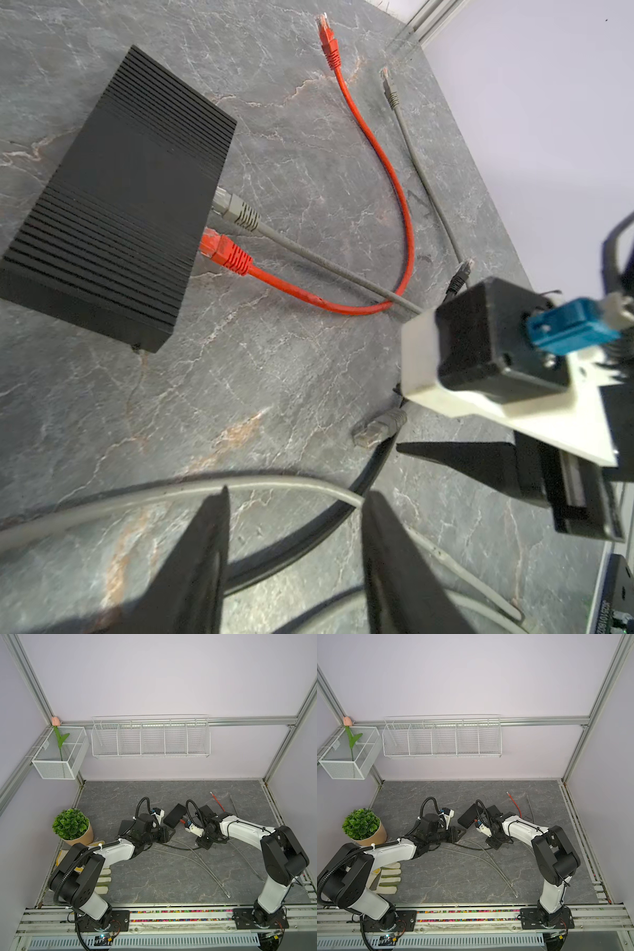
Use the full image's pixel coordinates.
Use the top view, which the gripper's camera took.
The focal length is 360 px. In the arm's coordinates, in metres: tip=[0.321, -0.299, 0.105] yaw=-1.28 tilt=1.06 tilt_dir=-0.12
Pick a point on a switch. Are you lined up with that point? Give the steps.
Switch: at (127, 202)
Where the gripper would land if lowered straight down: (171, 513)
Offset right in the image ~ -0.048 m
Offset up in the image ~ 0.119 m
Image right, in the arm's axes = (cos(yaw), sin(yaw)) = (cos(-1.28), sin(-1.28)) = (0.287, -0.958)
Image up, in the arm's axes = (-sin(yaw), cos(yaw)) = (0.958, 0.287)
Move = offset right * image right + offset up * image up = -0.048 * (0.287, -0.958) + 0.119 * (0.958, 0.287) = (0.100, 0.080) m
Goal = tip + move = (0.321, -0.299) + (0.100, 0.080) = (0.421, -0.219) m
Length of the move = sqrt(0.100**2 + 0.080**2) = 0.128 m
Lined up (within 0.02 m)? 0.128 >= 0.02, so no
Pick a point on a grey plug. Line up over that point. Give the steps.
Grey plug: at (237, 211)
Where the gripper would land if lowered straight down: (171, 513)
Offset right in the image ~ 0.011 m
Offset up in the image ~ 0.148 m
Image right, in the arm's axes = (cos(yaw), sin(yaw)) = (cos(-1.28), sin(-1.28)) = (0.287, -0.958)
Image up, in the arm's axes = (-sin(yaw), cos(yaw)) = (0.958, 0.287)
Move = offset right * image right + offset up * image up = 0.011 * (0.287, -0.958) + 0.148 * (0.958, 0.287) = (0.145, 0.032) m
Goal = tip + move = (0.321, -0.299) + (0.145, 0.032) = (0.466, -0.267) m
Length of the move = sqrt(0.145**2 + 0.032**2) = 0.148 m
Already lined up (within 0.02 m)? 0.148 >= 0.02, so no
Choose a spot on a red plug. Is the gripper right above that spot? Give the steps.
Red plug: at (225, 255)
Where the gripper would land if lowered straight down: (171, 513)
Offset right in the image ~ 0.006 m
Offset up in the image ~ 0.118 m
Image right, in the arm's axes = (cos(yaw), sin(yaw)) = (cos(-1.28), sin(-1.28)) = (0.287, -0.958)
Image up, in the arm's axes = (-sin(yaw), cos(yaw)) = (0.958, 0.287)
Move = offset right * image right + offset up * image up = 0.006 * (0.287, -0.958) + 0.118 * (0.958, 0.287) = (0.115, 0.028) m
Goal = tip + move = (0.321, -0.299) + (0.115, 0.028) = (0.436, -0.271) m
Length of the move = sqrt(0.115**2 + 0.028**2) = 0.118 m
Lined up (within 0.02 m)? 0.118 >= 0.02, so no
